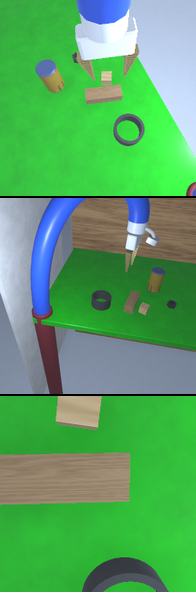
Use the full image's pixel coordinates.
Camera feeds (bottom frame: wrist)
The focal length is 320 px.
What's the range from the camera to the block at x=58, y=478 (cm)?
29.3 centimetres

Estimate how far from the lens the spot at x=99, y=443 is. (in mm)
331 millimetres

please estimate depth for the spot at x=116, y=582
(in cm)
30.0 centimetres

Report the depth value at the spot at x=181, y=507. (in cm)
34.3 centimetres

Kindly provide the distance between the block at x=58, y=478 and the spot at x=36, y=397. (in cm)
8.6 centimetres

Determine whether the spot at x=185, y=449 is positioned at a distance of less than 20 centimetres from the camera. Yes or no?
no

